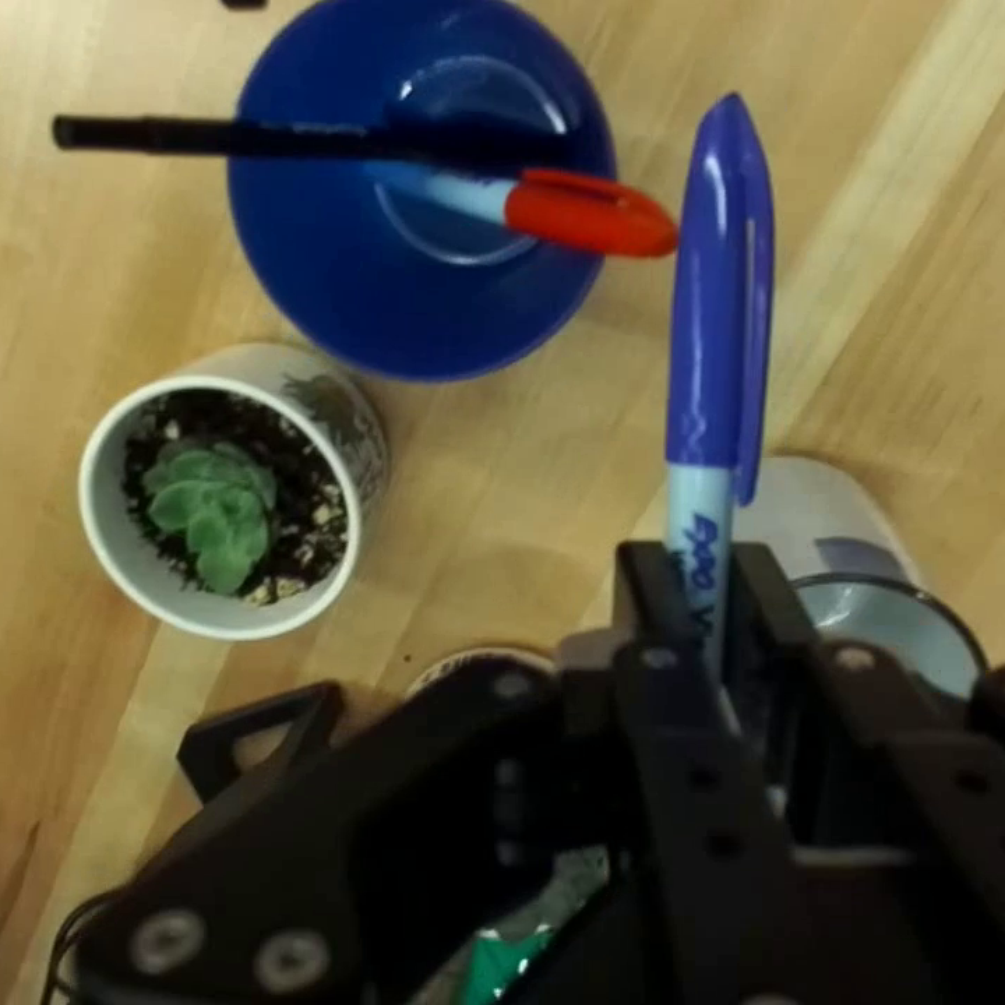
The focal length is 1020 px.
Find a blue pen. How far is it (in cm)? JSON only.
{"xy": [723, 239], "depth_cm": 14.4}
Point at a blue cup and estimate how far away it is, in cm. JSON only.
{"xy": [426, 295], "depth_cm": 24.8}
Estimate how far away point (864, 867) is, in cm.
9.4
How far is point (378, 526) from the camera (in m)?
0.344
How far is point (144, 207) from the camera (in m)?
0.308
